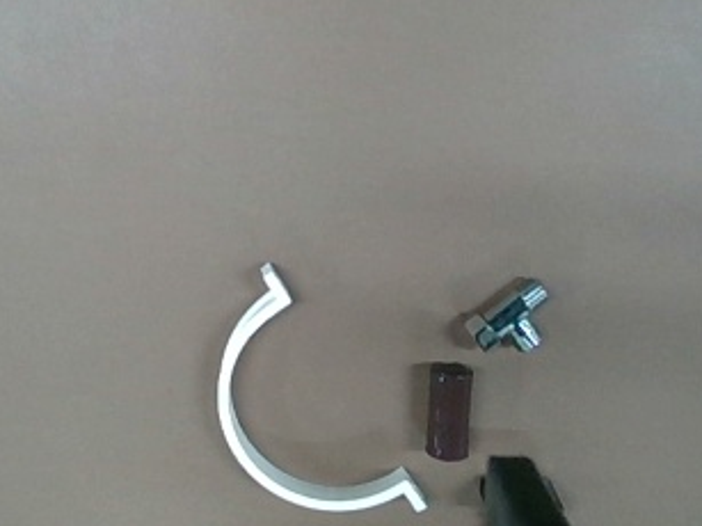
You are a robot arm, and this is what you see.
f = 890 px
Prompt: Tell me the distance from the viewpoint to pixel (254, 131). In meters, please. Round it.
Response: ~0.59 m.

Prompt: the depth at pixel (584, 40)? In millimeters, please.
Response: ~601 mm.

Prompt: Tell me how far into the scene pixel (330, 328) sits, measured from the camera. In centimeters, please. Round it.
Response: ~63 cm.

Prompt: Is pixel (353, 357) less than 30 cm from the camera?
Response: No.

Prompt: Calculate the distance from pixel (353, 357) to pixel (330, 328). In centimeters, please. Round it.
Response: ~3 cm.

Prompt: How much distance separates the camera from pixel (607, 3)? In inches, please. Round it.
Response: ~24 in.

